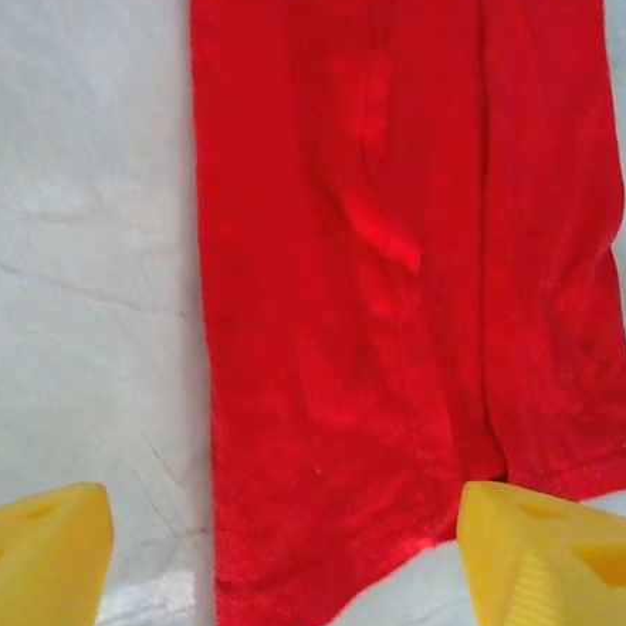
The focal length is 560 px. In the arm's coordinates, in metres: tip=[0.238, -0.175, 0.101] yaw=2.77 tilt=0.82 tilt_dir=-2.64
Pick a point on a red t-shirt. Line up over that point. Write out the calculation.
Red t-shirt: at (402, 286)
Where the gripper would land: (119, 459)
Error right in the picture ~ 0.107 m
Error up in the picture ~ 0.058 m
Picture right, in the arm's axes = (cos(yaw), sin(yaw)) = (cos(2.77), sin(2.77)) = (-0.932, 0.363)
Picture up, in the arm's axes = (-sin(yaw), cos(yaw)) = (-0.363, -0.932)
Move = error right * picture right + error up * picture up = 0.107 * (-0.932, 0.363) + 0.058 * (-0.363, -0.932) = (-0.121, -0.015) m
Target = tip + move = (0.238, -0.175) + (-0.121, -0.015) = (0.117, -0.190) m
Distance to move = sqrt((-0.121)**2 + (-0.015)**2) = 0.122 m
Lined up to begin with (within 0.02 m)? 0.122 >= 0.02, so no
